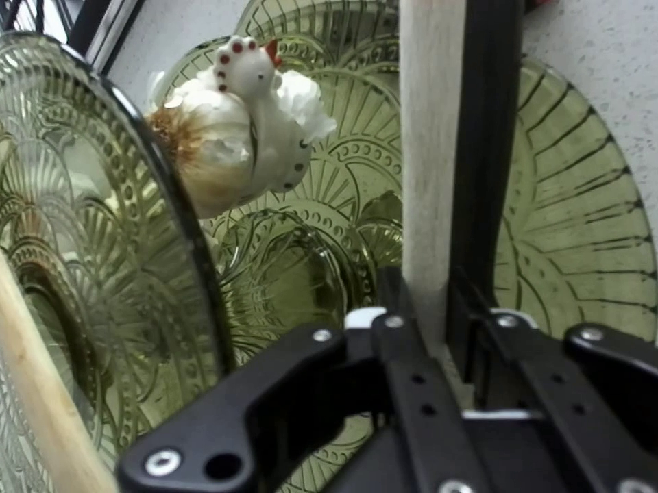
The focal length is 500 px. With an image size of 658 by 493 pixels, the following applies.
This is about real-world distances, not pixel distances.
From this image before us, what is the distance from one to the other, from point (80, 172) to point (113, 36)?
46.3cm

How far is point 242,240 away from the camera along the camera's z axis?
0.873ft

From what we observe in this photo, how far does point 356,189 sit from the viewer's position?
0.772ft

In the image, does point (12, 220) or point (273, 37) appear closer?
point (12, 220)

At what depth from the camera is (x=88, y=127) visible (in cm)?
15.0

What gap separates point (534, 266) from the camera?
0.185 m

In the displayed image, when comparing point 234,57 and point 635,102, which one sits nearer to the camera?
point 234,57

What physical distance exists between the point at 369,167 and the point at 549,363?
0.145 m

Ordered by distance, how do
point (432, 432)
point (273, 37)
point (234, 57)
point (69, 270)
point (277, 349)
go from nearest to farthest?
point (432, 432)
point (277, 349)
point (69, 270)
point (234, 57)
point (273, 37)

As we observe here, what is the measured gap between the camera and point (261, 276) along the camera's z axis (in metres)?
0.260

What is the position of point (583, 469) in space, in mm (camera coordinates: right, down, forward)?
(37, 33, 73)

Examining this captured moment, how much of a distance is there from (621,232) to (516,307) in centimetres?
4.5

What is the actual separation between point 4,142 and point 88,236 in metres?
0.059

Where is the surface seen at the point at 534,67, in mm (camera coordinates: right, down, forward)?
(69, -61, 171)

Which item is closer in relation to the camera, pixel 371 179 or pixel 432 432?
pixel 432 432

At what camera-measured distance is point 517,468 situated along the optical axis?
8.3 centimetres

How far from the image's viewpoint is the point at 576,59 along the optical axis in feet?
0.887

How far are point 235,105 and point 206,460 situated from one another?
0.501 ft

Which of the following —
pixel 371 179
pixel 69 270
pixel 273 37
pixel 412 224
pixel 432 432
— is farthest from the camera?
pixel 273 37

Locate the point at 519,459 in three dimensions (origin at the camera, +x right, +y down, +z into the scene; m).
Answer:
(0.032, 0.036, 0.085)

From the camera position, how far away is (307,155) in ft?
0.788

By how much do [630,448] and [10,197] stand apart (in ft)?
0.668

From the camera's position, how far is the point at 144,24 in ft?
1.706
